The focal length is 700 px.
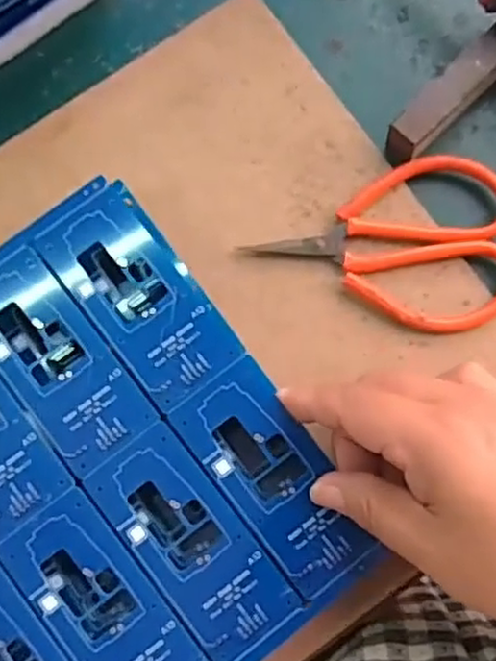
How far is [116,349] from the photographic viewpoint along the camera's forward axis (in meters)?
0.282

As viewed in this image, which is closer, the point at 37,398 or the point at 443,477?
the point at 443,477

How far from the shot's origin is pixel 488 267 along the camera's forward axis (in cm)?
30.4

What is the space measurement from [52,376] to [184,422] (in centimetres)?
5.5

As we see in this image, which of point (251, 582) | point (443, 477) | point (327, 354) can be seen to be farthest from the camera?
point (327, 354)

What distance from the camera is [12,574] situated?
26.6cm

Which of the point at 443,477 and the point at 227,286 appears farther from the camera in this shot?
the point at 227,286

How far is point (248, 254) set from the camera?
1.025 ft

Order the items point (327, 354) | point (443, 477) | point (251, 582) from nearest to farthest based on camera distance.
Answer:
1. point (443, 477)
2. point (251, 582)
3. point (327, 354)

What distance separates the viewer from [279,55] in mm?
334

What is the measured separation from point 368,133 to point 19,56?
0.169 m

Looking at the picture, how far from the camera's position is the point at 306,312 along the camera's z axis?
305 mm

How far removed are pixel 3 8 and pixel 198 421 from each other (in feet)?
0.680

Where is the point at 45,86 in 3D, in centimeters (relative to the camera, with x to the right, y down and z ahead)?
(-9.3, -11.2, 34.3)

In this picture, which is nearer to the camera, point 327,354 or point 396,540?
point 396,540

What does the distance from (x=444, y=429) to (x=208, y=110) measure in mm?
189

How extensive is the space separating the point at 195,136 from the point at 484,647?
0.252m

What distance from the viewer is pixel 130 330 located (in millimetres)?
282

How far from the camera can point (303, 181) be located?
1.044ft

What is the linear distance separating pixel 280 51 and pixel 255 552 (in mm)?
227

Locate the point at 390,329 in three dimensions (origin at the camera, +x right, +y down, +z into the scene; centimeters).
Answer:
(6.3, 0.0, 30.3)

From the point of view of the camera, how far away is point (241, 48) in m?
0.335

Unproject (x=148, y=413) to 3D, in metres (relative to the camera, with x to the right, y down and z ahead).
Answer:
(-0.038, 0.034, 0.276)
